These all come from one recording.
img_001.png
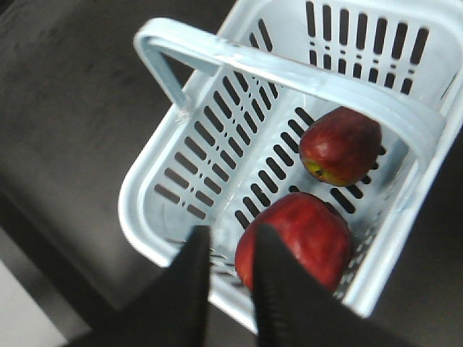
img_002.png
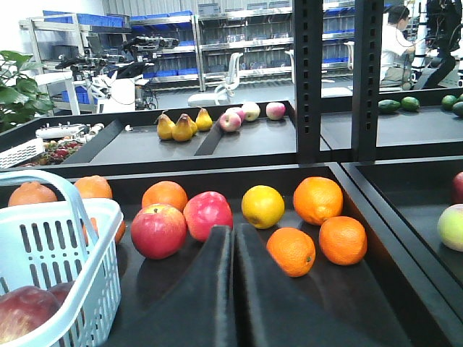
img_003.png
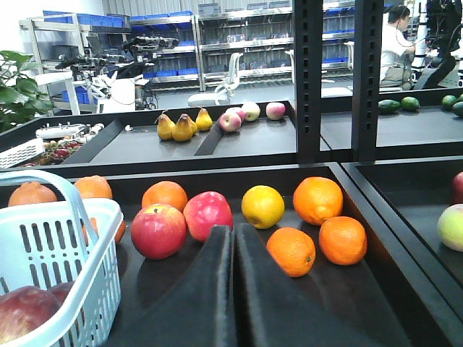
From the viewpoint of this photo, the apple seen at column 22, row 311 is 32.6 centimeters away.
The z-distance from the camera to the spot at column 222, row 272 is 8.8 centimeters.
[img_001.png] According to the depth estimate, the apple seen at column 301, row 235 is 25.7 centimeters from the camera.
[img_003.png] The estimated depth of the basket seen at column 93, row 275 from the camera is 36.6 centimeters.
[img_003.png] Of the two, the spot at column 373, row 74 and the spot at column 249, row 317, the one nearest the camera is the spot at column 249, row 317.
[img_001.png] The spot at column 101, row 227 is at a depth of 44.6 centimeters.
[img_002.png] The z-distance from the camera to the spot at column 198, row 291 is 7.8 centimeters.
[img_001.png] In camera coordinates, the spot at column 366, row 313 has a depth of 20.0 centimeters.
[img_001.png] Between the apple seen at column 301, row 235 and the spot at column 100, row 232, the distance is 28.5 centimeters.
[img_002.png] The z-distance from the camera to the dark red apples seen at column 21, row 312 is 32.4 centimeters.
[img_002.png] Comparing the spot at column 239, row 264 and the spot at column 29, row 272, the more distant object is the spot at column 29, row 272.
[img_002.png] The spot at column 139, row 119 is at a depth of 177.7 centimeters.
